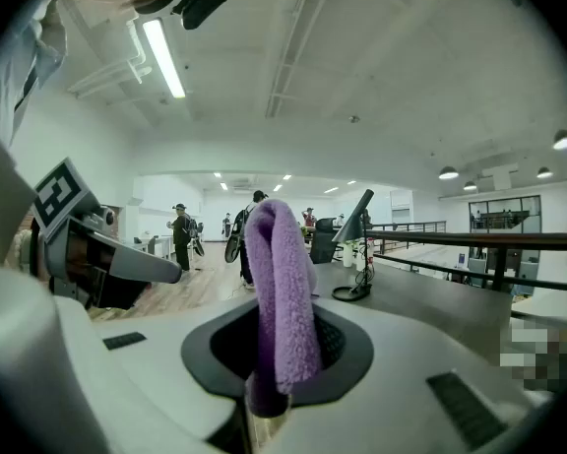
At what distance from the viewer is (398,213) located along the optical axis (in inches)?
192.39

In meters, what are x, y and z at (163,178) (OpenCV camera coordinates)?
(-3.389, -1.331, 3.379)

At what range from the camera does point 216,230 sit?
5.528 meters

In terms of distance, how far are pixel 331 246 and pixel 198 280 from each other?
2.573 meters

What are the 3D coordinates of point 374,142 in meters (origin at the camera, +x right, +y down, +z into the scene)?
(2.403, -2.186, 3.194)

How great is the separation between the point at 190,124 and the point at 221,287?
3.258 metres

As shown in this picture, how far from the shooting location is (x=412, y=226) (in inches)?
170.96

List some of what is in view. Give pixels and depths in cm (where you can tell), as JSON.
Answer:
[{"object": "cloth", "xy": [284, 293]}, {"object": "lamp", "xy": [358, 228], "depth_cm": 64.2}]

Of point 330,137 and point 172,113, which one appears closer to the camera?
point 172,113

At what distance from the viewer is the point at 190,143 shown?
2.384 meters

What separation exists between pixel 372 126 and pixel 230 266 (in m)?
5.108

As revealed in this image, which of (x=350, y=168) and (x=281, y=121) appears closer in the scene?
(x=281, y=121)

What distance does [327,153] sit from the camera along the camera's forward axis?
120.51 inches

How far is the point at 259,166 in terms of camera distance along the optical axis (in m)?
2.771

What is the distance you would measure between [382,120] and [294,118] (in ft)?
7.243

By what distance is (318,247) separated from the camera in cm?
181.0

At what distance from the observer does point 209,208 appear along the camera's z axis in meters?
5.360

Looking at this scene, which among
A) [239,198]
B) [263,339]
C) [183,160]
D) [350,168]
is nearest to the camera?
[263,339]
